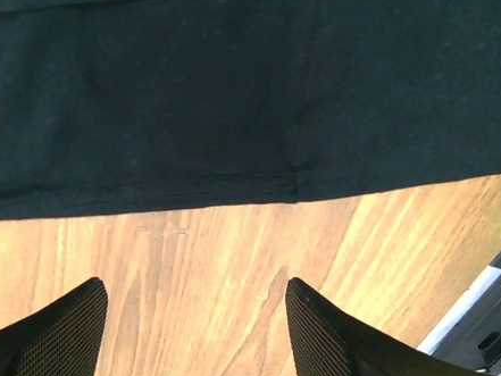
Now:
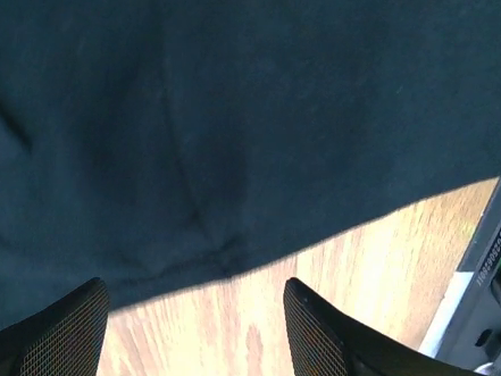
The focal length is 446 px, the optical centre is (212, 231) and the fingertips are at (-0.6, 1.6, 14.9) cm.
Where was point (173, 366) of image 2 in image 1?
[186, 294]
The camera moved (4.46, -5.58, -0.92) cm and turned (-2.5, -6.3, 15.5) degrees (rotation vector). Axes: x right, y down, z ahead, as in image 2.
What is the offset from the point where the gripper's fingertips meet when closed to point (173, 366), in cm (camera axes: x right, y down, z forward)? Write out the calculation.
Same point in image 1: (186, 294)
Lens distortion: small
With the camera's turn undone = (186, 294) rotated by (2.5, 6.3, -15.5) degrees = (250, 273)
Disparity in y = 273 - 366 = -93 px
Pixels from centre = 273 - 231 = 42 px
Depth = (focal length · move down - pixels from centre · move ahead) / disparity = (446 · (-5.58) - 42 · (-0.92)) / (-93) = (-2488.68 - (-38.64)) / (-93) = -2450.04 / (-93) = 26.3 cm
Right of the camera = (x - centre x) · depth / focal length = (173 - 212) · 26.3 / 446 = -2.3 cm
Down from the camera = (y - centre y) · depth / focal length = (366 - 231) · 26.3 / 446 = 8.0 cm
From the fingertips = (right, down, depth) - fingertips = (-2.3, 8.0, 26.3) - (-0.6, 1.6, 14.9) = (-1.7, 6.4, 11.4) cm
Between the fingers? no
